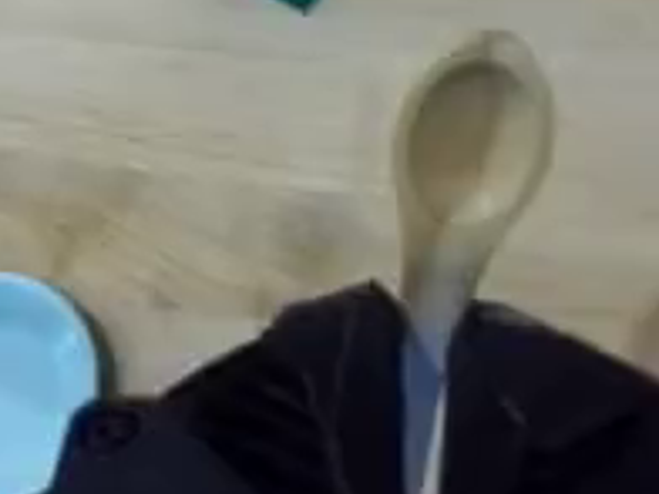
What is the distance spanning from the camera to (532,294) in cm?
38.4

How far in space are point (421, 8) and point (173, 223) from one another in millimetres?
112

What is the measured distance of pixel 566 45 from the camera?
407 millimetres

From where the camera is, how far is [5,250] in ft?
1.386

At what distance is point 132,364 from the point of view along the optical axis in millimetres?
402

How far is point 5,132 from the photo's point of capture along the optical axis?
1.428ft

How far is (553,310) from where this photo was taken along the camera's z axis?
0.381 meters

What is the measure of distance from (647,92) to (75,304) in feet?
0.656

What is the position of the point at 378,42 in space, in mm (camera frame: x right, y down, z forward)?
(17, -70, 420)

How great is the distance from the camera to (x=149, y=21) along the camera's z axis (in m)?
0.438

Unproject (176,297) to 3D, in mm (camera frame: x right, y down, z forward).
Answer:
(-49, 16, 406)

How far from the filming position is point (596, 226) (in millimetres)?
387

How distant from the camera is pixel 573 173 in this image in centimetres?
39.4

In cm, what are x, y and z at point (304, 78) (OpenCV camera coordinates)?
(-0.8, -5.7, 42.1)
